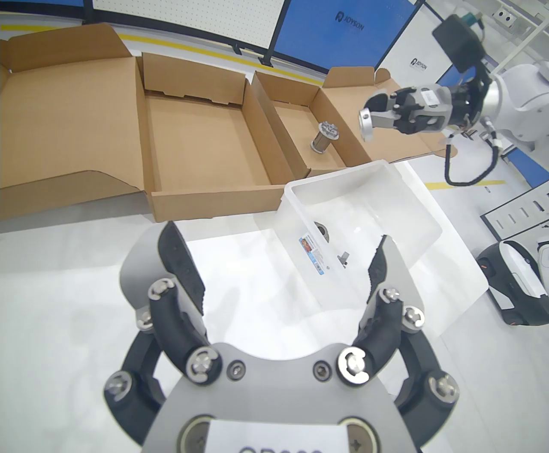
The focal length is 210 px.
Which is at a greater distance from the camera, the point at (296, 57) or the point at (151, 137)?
point at (296, 57)
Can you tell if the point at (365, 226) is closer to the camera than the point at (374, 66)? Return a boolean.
true
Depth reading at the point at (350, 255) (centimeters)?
40.5
